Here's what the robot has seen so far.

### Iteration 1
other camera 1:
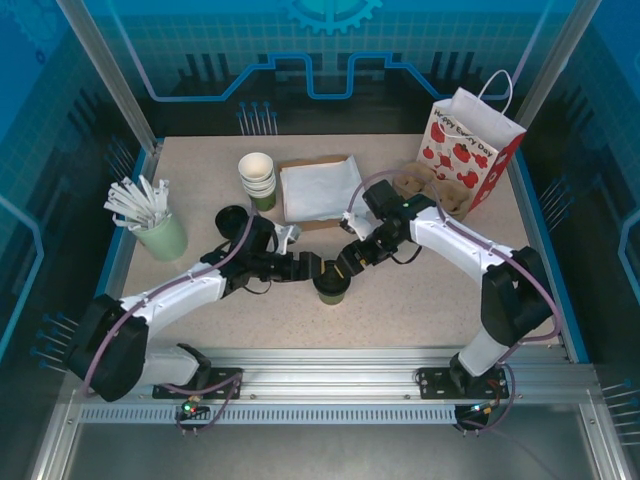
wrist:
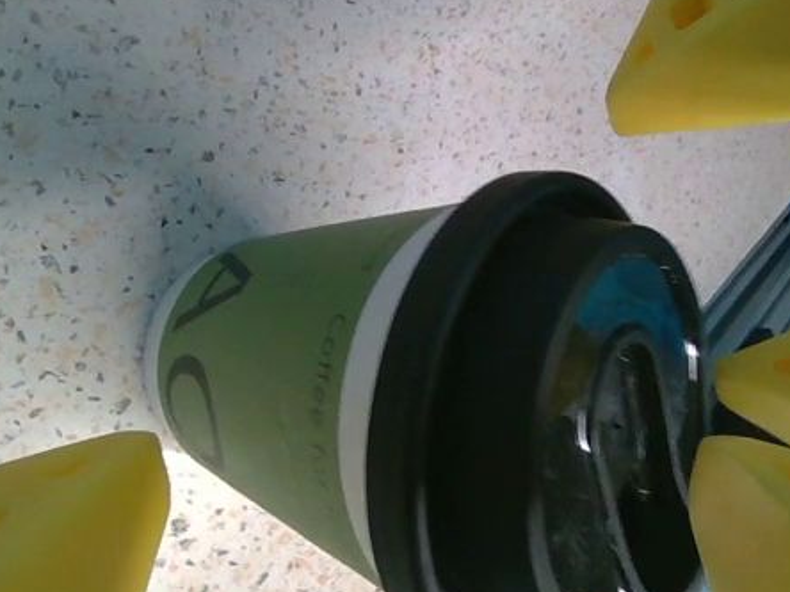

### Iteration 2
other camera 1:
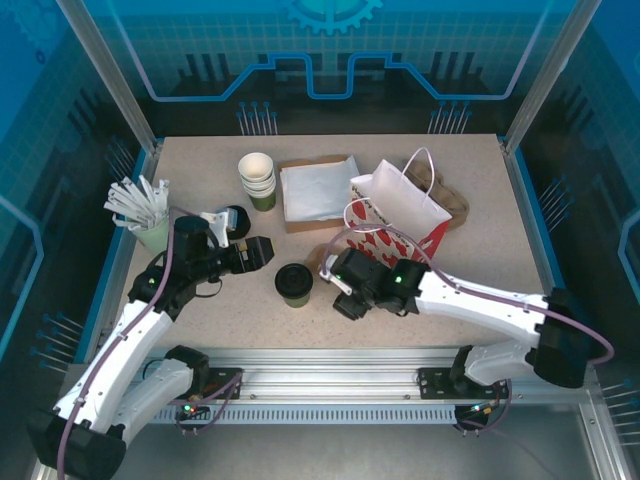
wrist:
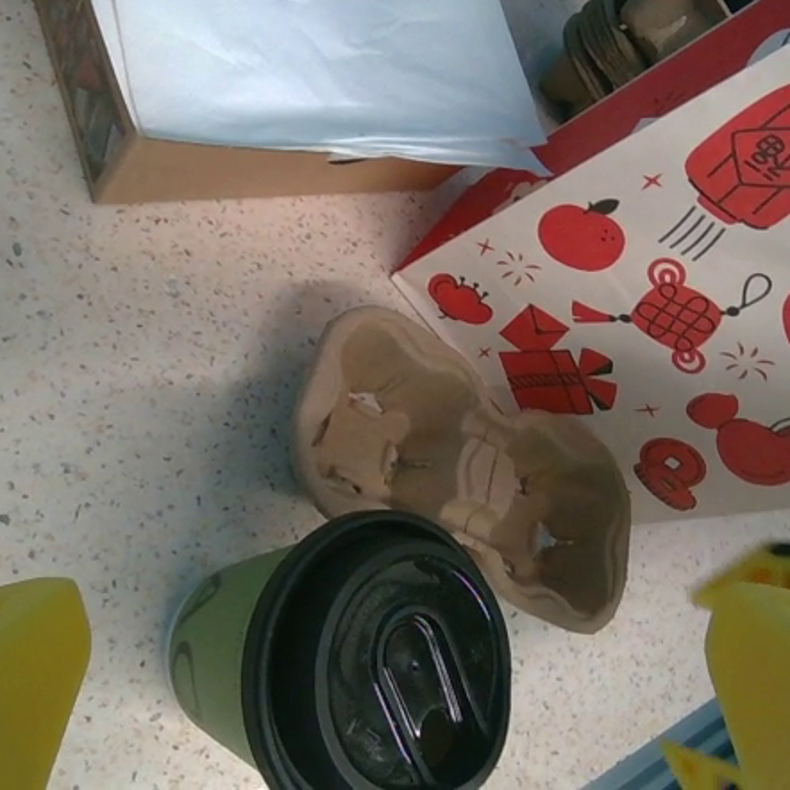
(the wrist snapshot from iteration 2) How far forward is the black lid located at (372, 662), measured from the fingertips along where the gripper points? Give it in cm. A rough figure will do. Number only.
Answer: 6
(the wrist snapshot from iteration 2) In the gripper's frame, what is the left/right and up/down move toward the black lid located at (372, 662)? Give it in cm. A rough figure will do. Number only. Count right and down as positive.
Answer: (-1, 8)
